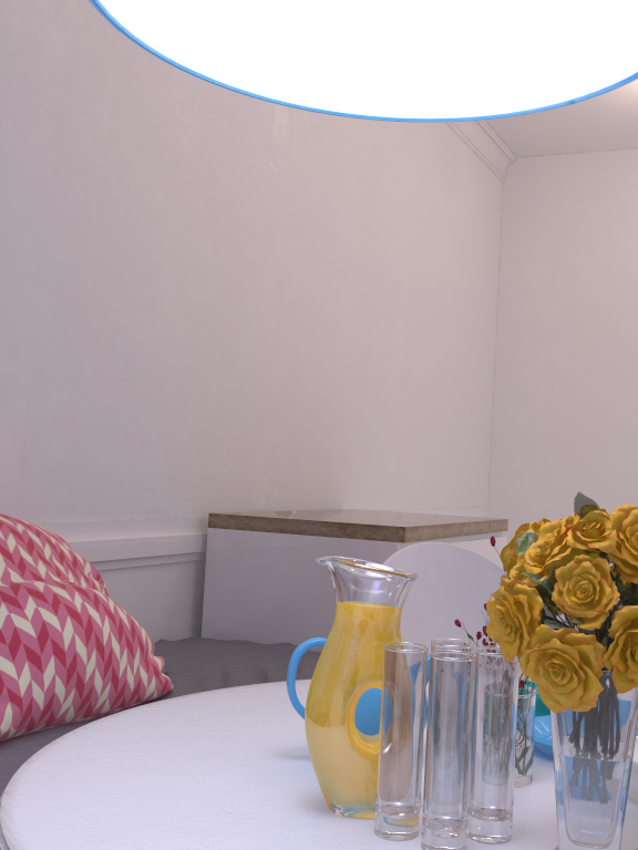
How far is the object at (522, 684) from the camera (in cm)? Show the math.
Edge pixels: (484, 603), (525, 785)
Real size ≈ 22.7 cm
Size in pixels = √((525 - 484)² + (785 - 603)²) = 187 px
Focal length ≈ 980 px
Depth = focal length · real size / size in pixels = 980 · 22.7 / 187 = 119.0 cm
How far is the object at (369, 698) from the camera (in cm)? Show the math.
Edge pixels: (298, 645), (378, 735)
Real size ≈ 15.0 cm
Size in pixels = √((378 - 298)² + (735 - 645)²) = 120 px
Depth = focal length · real size / size in pixels = 980 · 15.0 / 120 = 122.5 cm
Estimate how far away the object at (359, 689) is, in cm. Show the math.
Edge pixels: (376, 563), (334, 812)
Real size ≈ 27.1 cm
Size in pixels = √((376 - 334)² + (812 - 563)²) = 253 px
Depth = focal length · real size / size in pixels = 980 · 27.1 / 253 = 105.0 cm
